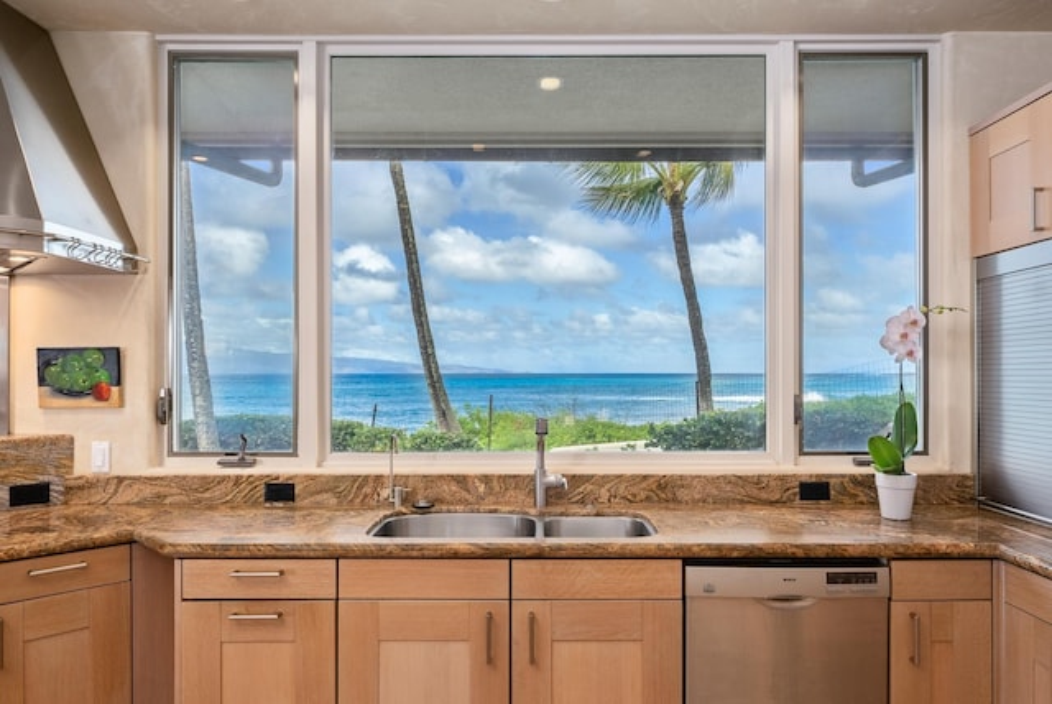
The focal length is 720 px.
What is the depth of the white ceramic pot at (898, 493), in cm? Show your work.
Opposite edges: (895, 474), (895, 521)
Physical span ≈ 15.3 cm
Apparent span = 521 − 474 = 47 px
Depth = focal length × physical span / apparent span = 720 × 15.3 / 47 = 234.4 cm
